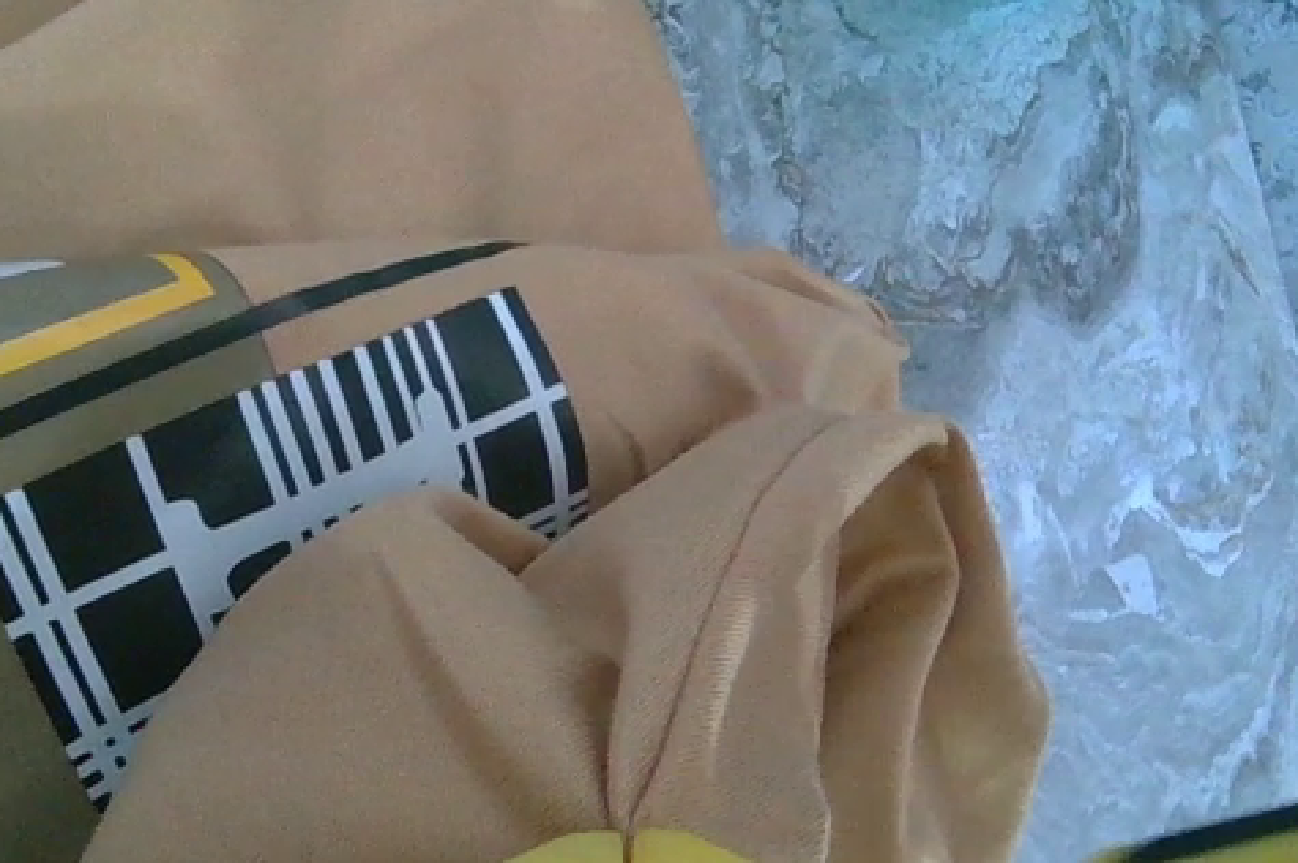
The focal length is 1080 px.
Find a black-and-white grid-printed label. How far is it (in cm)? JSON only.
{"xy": [113, 561], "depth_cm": 11.8}
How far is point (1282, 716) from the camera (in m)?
0.416
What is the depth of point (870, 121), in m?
0.263
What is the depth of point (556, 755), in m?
0.100
